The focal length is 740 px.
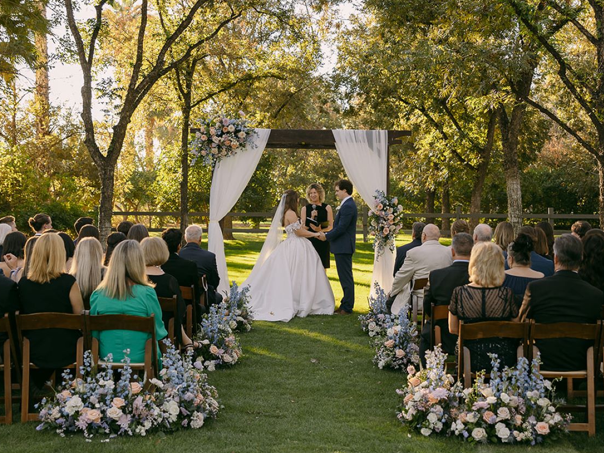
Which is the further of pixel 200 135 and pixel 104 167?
pixel 104 167

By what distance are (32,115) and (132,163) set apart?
7948 mm

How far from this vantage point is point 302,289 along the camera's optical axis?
36.3ft

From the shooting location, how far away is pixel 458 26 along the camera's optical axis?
13.4 meters

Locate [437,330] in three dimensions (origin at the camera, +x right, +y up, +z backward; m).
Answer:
(1.12, -0.86, -6.18)

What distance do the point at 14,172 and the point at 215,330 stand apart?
13802mm

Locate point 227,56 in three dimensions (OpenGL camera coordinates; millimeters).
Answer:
(-1761, 4042, -17638)

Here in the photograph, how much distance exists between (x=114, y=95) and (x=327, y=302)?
807 cm

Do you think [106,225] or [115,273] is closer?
[115,273]

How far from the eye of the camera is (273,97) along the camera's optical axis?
71.9ft

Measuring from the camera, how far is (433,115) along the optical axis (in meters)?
20.1

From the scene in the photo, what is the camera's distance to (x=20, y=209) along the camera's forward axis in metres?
19.2

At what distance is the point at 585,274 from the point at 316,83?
15.9 metres

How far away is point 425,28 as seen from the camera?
1653 centimetres

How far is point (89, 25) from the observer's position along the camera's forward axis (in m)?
14.7

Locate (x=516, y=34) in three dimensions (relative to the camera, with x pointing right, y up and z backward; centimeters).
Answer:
(372, 334, -1274)

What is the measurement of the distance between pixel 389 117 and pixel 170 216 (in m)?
7.18

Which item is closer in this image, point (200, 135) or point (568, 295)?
point (568, 295)

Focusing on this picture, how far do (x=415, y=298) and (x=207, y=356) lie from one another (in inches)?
88.0

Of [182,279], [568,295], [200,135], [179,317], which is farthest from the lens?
[200,135]

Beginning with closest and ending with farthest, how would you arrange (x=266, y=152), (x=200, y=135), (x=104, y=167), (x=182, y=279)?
(x=182, y=279)
(x=200, y=135)
(x=104, y=167)
(x=266, y=152)

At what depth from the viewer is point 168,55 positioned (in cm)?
1742

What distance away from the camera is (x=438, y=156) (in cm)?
2030
